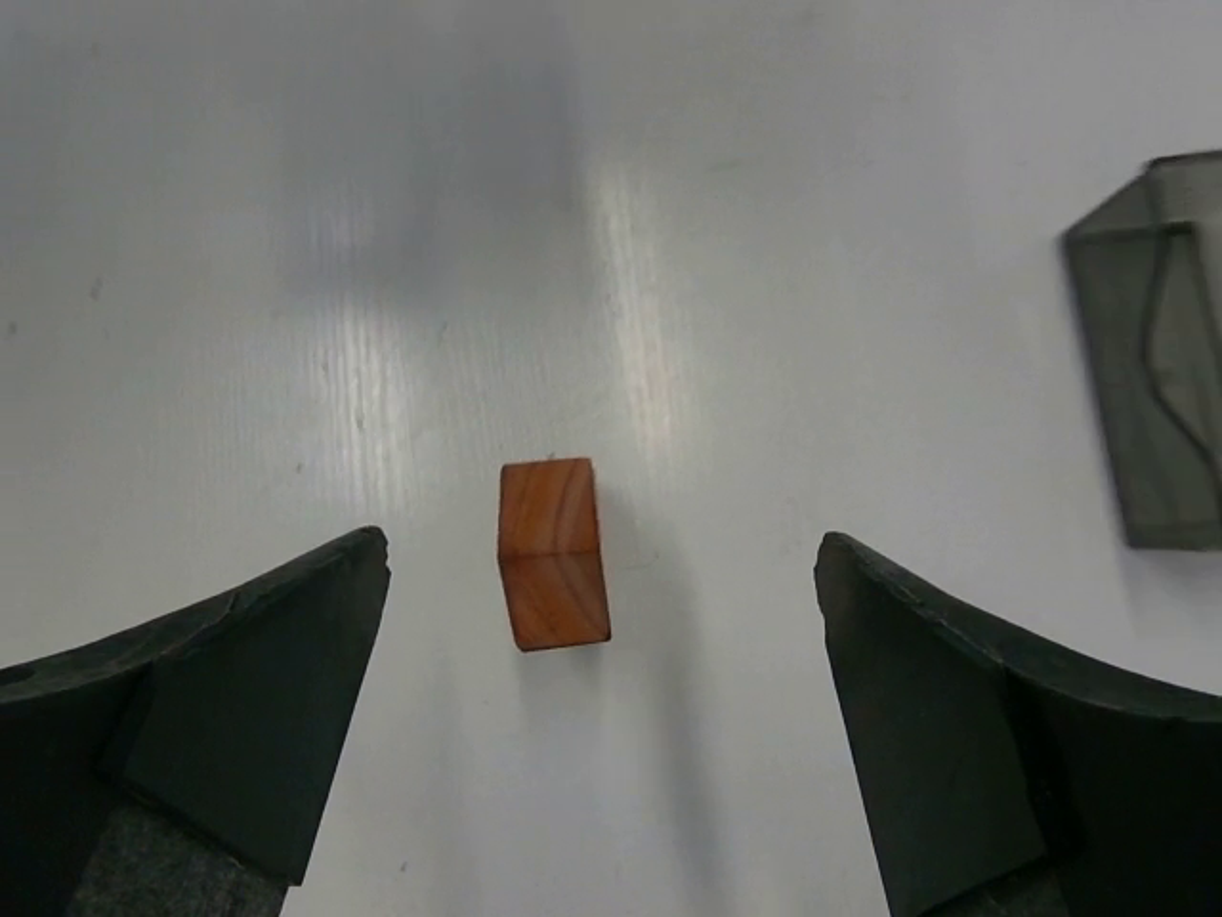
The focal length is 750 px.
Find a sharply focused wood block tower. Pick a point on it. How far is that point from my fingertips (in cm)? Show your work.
Where the fingertips would meet: at (599, 548), depth ≈ 14.9 cm
Sharply focused wood block tower: at (554, 556), depth ≈ 23.0 cm
Forward = object depth − fingertip depth = 23.0 − 14.9 = 8.1 cm
Right of the fingertips ≈ -1.7 cm
Down from the fingertips ≈ 1.3 cm
Distance = √(forward² + right² + down²) = √(8.1² + (-1.7)² + 1.3²) = 8.4 cm
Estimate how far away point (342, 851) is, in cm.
31.5
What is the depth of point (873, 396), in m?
0.35
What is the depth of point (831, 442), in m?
0.34
